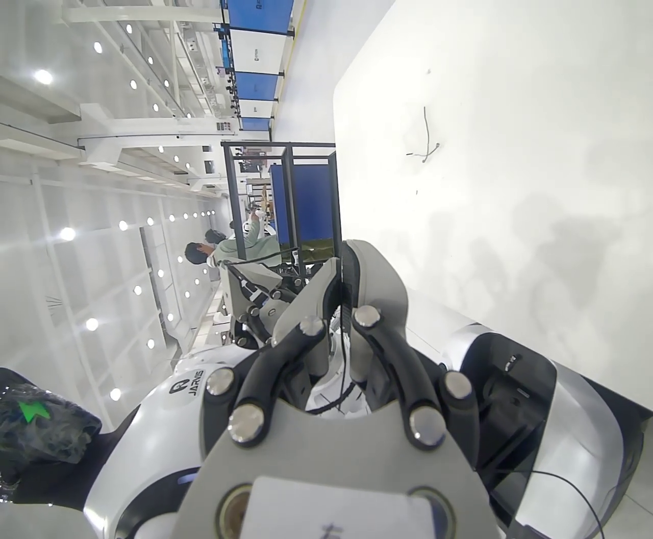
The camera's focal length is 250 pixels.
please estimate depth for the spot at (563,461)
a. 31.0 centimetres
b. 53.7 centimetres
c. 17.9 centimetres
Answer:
b. 53.7 centimetres
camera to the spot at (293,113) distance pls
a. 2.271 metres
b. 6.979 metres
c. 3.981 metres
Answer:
c. 3.981 metres
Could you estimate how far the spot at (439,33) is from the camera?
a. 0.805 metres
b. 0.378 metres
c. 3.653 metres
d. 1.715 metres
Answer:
b. 0.378 metres
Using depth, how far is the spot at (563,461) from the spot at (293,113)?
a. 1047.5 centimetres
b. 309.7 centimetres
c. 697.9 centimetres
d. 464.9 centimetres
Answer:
d. 464.9 centimetres
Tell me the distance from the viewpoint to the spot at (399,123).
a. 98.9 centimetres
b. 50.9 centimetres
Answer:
b. 50.9 centimetres
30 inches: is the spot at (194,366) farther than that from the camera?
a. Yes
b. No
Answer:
b. No
